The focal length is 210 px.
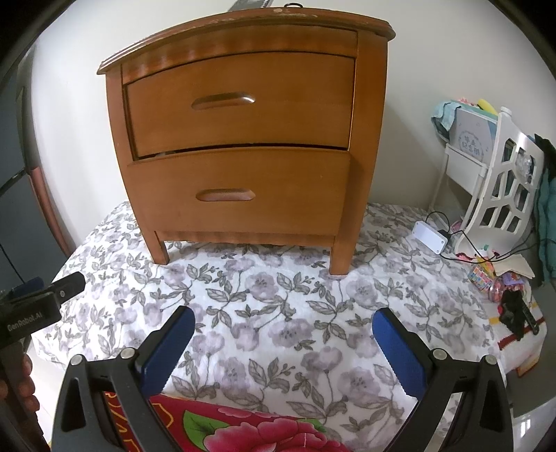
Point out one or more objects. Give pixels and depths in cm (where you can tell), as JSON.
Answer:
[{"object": "wooden nightstand", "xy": [243, 139], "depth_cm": 29.8}, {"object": "red flowered cloth", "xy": [243, 431]}, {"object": "grey floral blanket", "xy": [278, 313], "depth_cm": 38.4}, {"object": "white shelf rack", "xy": [500, 181]}]

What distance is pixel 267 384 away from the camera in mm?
280

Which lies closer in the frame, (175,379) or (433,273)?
(175,379)

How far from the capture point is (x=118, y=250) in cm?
50.9

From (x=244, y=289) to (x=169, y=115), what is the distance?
0.360 metres

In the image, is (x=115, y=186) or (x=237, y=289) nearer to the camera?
(x=237, y=289)

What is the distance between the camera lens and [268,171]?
30.8 centimetres

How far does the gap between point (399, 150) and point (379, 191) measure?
175 mm

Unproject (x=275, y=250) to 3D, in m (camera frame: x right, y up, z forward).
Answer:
(-0.016, -0.015, 0.516)

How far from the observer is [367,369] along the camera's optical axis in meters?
0.291

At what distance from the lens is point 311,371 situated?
0.296 metres

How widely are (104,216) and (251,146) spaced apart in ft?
3.612

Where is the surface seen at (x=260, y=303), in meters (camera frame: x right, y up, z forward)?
(-0.042, -0.113, 0.403)

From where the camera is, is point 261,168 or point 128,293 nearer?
point 261,168

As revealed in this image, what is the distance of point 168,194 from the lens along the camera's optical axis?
341mm

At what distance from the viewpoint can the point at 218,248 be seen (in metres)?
0.521

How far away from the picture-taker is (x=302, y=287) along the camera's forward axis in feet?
1.412

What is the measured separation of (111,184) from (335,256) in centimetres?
104.1
